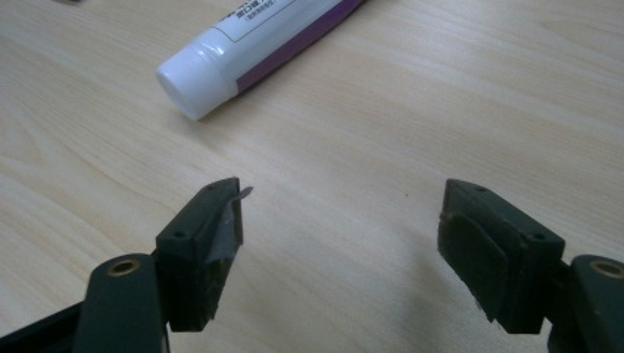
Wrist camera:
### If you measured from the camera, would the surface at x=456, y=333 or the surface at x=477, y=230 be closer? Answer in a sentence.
Of the surface at x=456, y=333 and the surface at x=477, y=230, the one in front from the camera's view is the surface at x=477, y=230.

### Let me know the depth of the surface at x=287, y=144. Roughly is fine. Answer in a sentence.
The z-distance from the camera to the surface at x=287, y=144 is 0.15 m.

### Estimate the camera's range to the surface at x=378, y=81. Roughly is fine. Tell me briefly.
The depth of the surface at x=378, y=81 is 0.16 m.

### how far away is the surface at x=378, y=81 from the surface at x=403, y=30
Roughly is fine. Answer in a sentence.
In the real scene, the surface at x=403, y=30 and the surface at x=378, y=81 are separated by 0.04 m, point to point.

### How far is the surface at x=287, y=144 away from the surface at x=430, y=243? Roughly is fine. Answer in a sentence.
A straight line from the surface at x=287, y=144 to the surface at x=430, y=243 would be 0.07 m long.

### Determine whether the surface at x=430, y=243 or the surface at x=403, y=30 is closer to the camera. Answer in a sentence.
Comparing the surface at x=430, y=243 and the surface at x=403, y=30, the smaller distance from the camera belongs to the surface at x=430, y=243.

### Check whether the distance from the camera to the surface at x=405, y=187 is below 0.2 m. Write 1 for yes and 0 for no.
1

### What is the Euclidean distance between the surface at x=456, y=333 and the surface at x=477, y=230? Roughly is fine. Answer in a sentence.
The Euclidean distance from the surface at x=456, y=333 to the surface at x=477, y=230 measures 0.05 m.

